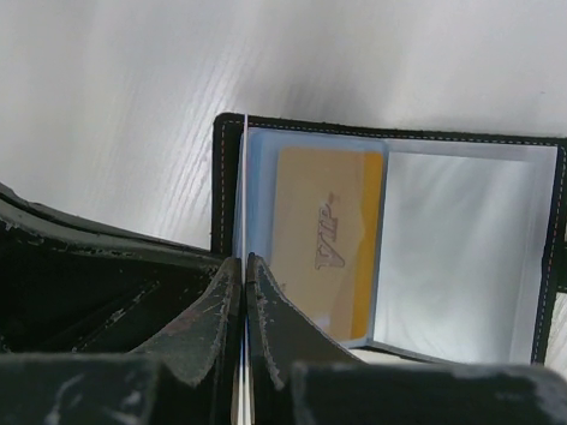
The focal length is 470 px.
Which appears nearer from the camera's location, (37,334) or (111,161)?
(37,334)

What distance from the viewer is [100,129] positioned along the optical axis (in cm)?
26.6

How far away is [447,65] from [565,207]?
0.075 meters

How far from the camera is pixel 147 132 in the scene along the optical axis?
25.6cm

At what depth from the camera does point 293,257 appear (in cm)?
18.9

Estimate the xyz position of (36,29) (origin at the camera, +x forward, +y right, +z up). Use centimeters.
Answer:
(27.5, -15.0, 11.2)

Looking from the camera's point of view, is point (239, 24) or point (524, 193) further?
point (239, 24)

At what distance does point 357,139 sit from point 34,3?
0.711ft

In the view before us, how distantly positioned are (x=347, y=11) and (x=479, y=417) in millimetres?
212

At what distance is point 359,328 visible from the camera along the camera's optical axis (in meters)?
0.218

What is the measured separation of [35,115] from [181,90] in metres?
0.106

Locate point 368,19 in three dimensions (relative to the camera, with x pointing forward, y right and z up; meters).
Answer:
(0.213, 0.038, 0.087)

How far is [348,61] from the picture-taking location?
217 millimetres

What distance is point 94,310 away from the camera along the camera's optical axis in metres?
0.139

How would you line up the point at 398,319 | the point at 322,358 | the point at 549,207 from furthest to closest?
1. the point at 398,319
2. the point at 549,207
3. the point at 322,358

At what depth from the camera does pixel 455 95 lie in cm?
20.5

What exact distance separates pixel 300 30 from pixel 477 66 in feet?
0.265

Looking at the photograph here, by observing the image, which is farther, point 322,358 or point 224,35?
point 224,35

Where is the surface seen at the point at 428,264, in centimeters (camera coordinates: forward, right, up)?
(20.6, 6.2, -2.2)

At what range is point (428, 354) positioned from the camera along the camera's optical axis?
0.682ft

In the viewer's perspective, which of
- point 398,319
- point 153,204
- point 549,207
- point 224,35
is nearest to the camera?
point 549,207

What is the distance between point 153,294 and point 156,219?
4.35 inches

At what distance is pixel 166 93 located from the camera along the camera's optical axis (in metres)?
0.250
